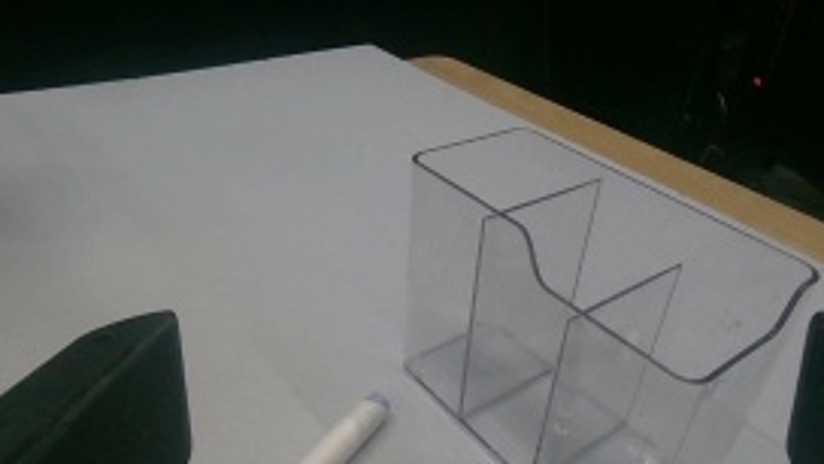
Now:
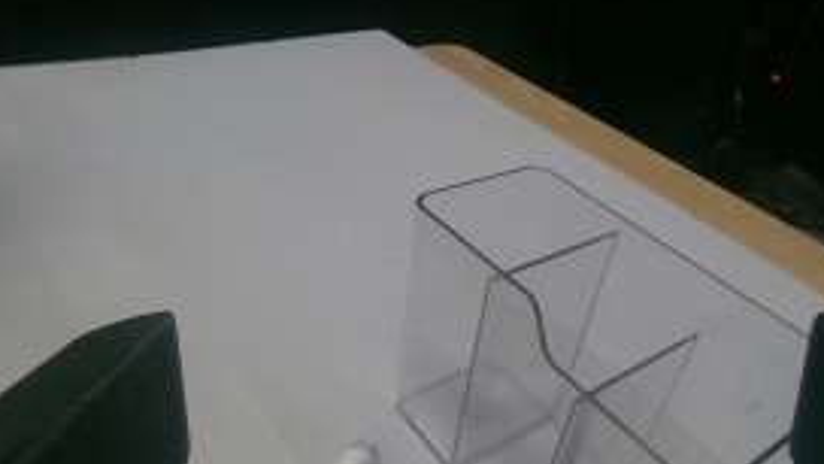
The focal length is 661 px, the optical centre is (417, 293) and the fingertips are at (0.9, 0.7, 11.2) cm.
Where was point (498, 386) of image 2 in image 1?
[500, 345]
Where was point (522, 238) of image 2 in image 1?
[513, 184]
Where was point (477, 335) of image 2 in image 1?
[475, 280]
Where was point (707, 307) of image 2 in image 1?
[690, 236]
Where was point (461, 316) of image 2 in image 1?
[460, 260]
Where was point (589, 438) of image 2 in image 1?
[586, 369]
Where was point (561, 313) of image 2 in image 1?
[555, 258]
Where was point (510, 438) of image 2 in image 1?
[513, 389]
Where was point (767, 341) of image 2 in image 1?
[746, 258]
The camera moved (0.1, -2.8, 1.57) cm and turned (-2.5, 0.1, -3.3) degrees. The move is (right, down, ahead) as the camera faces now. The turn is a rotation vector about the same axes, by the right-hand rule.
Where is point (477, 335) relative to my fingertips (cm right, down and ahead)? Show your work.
In image 1: (475, 280)
Lens distortion: small
Corrected for the turn = (475, 280) rotated by (2.5, -0.1, 3.3) degrees = (475, 254)
Parallax in y = 254 - 335 = -81 px
Pixels from centre = 254 - 293 = -39 px
Depth = (focal length * move down - pixels from centre * move ahead) / parallax = (661 * (-2.8) - (-39) * 1.57) / (-81) = (-1850.8 - (-61.23)) / (-81) = -1789.57 / (-81) = 22.1 cm
Right of the camera = (x - centre x) * depth / focal length = (477 - 417) * 22.1 / 661 = 2.0 cm
Down from the camera = (y - centre y) * depth / focal length = (335 - 293) * 22.1 / 661 = 1.4 cm
Offset = (right, down, depth) - fingertips = (2.0, 1.4, 22.1) - (0.9, 0.7, 11.2) = (1.1, 0.7, 10.9) cm
If I closed now, would that point be between the fingertips? no
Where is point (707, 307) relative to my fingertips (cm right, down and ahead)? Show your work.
In image 1: (690, 236)
Lens distortion: small
Corrected for the turn = (690, 236) rotated by (2.5, -0.1, 3.3) degrees = (693, 223)
Parallax in y = 223 - 307 = -84 px
Pixels from centre = 223 - 293 = -70 px
Depth = (focal length * move down - pixels from centre * move ahead) / parallax = (661 * (-2.8) - (-70) * 1.57) / (-84) = (-1850.8 - (-109.9)) / (-84) = -1740.9 / (-84) = 20.7 cm
Right of the camera = (x - centre x) * depth / focal length = (707 - 417) * 20.7 / 661 = 9.1 cm
Down from the camera = (y - centre y) * depth / focal length = (307 - 293) * 20.7 / 661 = 0.4 cm
Offset = (right, down, depth) - fingertips = (9.1, 0.4, 20.7) - (0.9, 0.7, 11.2) = (8.2, -0.3, 9.5) cm
If I closed now, would that point be between the fingertips? no
